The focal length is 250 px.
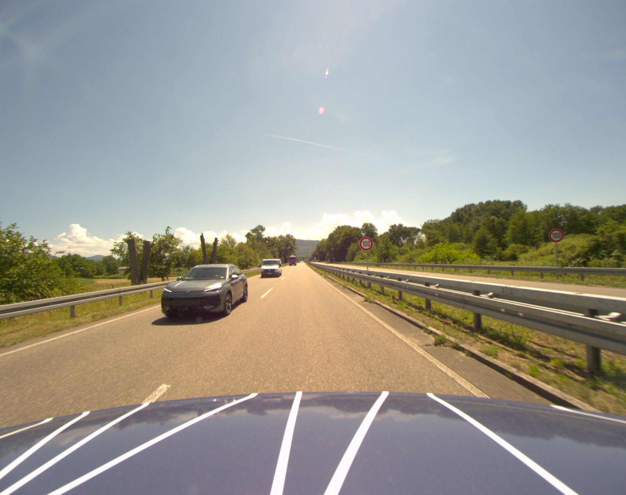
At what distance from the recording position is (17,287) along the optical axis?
9339 mm

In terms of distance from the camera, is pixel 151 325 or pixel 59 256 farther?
pixel 59 256

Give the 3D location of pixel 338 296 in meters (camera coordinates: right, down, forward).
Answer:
(1.09, 2.26, 11.54)

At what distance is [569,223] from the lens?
72561mm

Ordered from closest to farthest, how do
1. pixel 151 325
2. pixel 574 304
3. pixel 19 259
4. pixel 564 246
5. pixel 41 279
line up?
pixel 151 325 → pixel 574 304 → pixel 19 259 → pixel 41 279 → pixel 564 246

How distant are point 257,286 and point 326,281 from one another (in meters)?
5.35

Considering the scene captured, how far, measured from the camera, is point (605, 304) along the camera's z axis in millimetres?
8197

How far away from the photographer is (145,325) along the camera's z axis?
6.82 metres

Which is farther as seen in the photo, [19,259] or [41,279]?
[41,279]

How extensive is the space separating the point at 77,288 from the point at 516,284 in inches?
944

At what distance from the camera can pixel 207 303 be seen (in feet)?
21.7

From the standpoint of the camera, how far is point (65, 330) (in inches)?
243

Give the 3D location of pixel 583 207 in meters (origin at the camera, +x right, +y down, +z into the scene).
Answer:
(75.67, -10.83, 77.14)

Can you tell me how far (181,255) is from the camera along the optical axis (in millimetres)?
40723

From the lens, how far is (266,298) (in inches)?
456

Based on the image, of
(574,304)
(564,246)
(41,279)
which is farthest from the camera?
(564,246)

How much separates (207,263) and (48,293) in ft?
81.8

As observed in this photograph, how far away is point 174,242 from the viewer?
3930 centimetres

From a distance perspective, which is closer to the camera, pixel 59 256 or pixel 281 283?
pixel 59 256

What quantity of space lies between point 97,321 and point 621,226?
27000 mm

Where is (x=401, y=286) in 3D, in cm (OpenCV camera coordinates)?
(307, 140, 911)

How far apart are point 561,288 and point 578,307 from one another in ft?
16.7

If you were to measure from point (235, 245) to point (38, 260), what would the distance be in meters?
54.2
